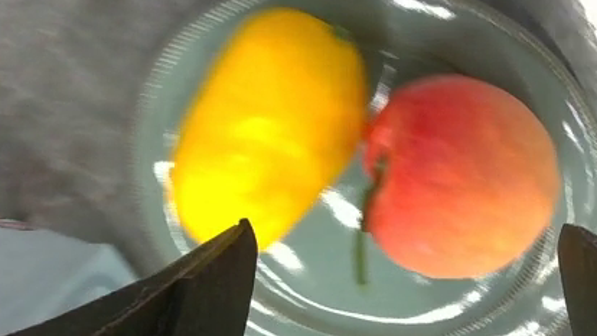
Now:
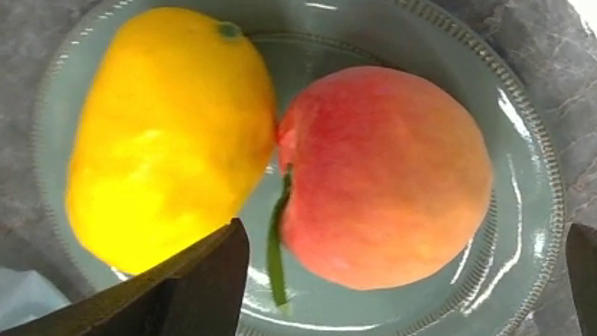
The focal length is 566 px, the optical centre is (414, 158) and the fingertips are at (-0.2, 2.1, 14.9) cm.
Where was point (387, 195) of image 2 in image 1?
[475, 190]
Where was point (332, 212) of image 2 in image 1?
[425, 201]
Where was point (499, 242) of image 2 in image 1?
[550, 251]
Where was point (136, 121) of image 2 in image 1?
[250, 107]
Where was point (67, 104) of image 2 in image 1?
[172, 89]
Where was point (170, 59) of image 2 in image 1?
[287, 55]
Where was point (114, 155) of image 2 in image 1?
[225, 136]
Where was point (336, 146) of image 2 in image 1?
[433, 143]
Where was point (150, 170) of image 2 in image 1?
[253, 153]
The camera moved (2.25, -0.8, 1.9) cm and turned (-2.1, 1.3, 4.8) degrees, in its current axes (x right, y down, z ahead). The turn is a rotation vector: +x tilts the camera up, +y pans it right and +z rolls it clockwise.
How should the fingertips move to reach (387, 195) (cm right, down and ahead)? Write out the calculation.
Same point in image 1: (475, 190)
Lens distortion: small
With the camera's turn undone = (475, 190) rotated by (2.1, -1.3, -4.8) degrees = (464, 165)
Disparity in x = 464 - 387 = 77 px
Pixels from centre = 464 - 414 = 50 px
Depth = (focal length · move right - pixels from centre · move ahead) / disparity = (566 · 2.25 - 50 · 1.9) / 77 = (1273.5 - 95) / 77 = 1178.5 / 77 = 15.3 cm
Right of the camera = (x - centre x) · depth / focal length = (387 - 414) · 15.3 / 566 = -0.7 cm
Down from the camera = (y - centre y) · depth / focal length = (195 - 158) · 15.3 / 566 = 1.0 cm
Offset = (right, down, depth) - fingertips = (-0.7, 1.0, 15.3) - (-0.2, 2.1, 14.9) = (-0.5, -1.1, 0.4) cm
Would the fingertips close on that exact spot? maybe
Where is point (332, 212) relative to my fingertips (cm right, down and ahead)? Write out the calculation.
Same point in image 1: (425, 201)
Lens distortion: small
With the camera's turn undone = (425, 201) rotated by (2.1, -1.3, -4.8) degrees = (415, 180)
Disparity in x = 415 - 332 = 83 px
Pixels from centre = 415 - 414 = 1 px
Depth = (focal length · move right - pixels from centre · move ahead) / disparity = (566 · 2.25 - 1 · 1.9) / 83 = (1273.5 - 1.9) / 83 = 1271.6 / 83 = 15.3 cm
Right of the camera = (x - centre x) · depth / focal length = (332 - 414) · 15.3 / 566 = -2.2 cm
Down from the camera = (y - centre y) · depth / focal length = (212 - 158) · 15.3 / 566 = 1.5 cm
Offset = (right, down, depth) - fingertips = (-2.2, 1.5, 15.3) - (-0.2, 2.1, 14.9) = (-2.0, -0.6, 0.4) cm
Would the fingertips close on that exact spot? maybe
